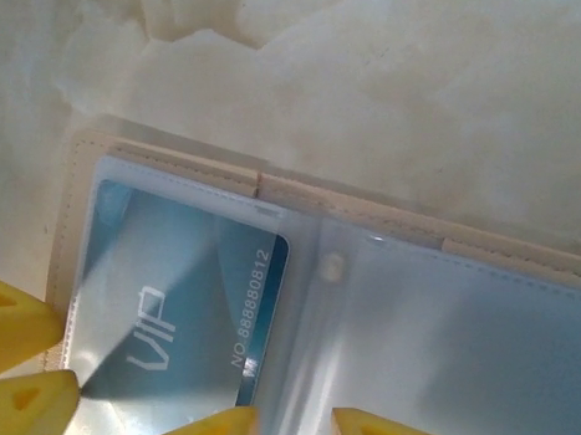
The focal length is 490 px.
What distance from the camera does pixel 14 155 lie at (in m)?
0.158

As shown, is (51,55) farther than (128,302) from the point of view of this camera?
Yes

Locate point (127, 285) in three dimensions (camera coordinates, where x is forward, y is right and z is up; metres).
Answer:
(0.123, -0.041, -0.017)

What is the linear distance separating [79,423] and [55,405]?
26mm

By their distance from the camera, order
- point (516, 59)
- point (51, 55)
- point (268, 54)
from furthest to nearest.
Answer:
point (51, 55) → point (268, 54) → point (516, 59)

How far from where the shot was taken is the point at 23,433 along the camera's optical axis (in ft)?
0.332

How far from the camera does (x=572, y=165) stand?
3.50 inches

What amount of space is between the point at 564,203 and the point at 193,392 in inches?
3.54

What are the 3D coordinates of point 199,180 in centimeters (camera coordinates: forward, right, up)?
(12.5, -2.3, 0.9)

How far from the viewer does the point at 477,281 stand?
0.311 ft

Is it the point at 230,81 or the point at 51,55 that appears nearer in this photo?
the point at 230,81

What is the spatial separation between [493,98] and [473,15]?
17 millimetres

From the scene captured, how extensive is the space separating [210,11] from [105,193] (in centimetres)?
5.3

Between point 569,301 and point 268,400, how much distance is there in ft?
0.216

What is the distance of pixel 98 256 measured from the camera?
0.127 meters

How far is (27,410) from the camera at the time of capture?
0.348 ft

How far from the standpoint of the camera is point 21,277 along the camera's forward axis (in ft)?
0.514

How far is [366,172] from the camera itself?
4.18 inches

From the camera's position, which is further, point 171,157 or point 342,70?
point 171,157

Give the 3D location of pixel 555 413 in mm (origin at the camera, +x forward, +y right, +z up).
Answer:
(87, 49, -36)

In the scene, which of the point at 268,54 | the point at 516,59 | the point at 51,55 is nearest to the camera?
the point at 516,59

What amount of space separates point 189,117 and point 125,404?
7.7cm

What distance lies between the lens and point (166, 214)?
11.8cm
